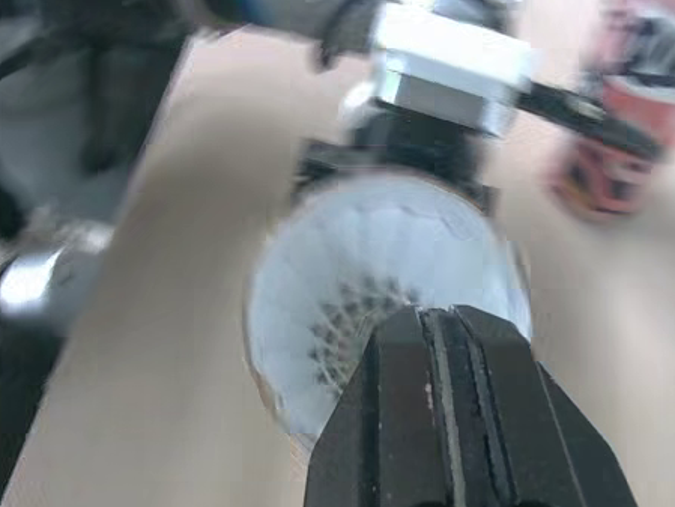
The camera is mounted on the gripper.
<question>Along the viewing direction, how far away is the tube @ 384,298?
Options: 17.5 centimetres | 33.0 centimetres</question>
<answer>17.5 centimetres</answer>
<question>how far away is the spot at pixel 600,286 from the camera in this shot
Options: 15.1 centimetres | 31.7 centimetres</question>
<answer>31.7 centimetres</answer>
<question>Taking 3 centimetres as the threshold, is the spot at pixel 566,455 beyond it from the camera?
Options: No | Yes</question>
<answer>Yes</answer>
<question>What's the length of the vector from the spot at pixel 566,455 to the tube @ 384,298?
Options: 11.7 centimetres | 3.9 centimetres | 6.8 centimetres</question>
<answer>11.7 centimetres</answer>
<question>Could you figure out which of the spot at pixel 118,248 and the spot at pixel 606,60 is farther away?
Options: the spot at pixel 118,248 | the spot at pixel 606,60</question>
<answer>the spot at pixel 118,248</answer>
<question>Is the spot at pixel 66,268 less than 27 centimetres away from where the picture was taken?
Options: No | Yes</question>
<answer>No</answer>
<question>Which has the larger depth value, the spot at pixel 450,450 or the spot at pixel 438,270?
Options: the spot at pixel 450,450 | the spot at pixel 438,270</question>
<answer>the spot at pixel 438,270</answer>
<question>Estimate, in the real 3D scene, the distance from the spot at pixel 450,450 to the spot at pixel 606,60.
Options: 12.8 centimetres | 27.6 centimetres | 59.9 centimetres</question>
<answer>27.6 centimetres</answer>
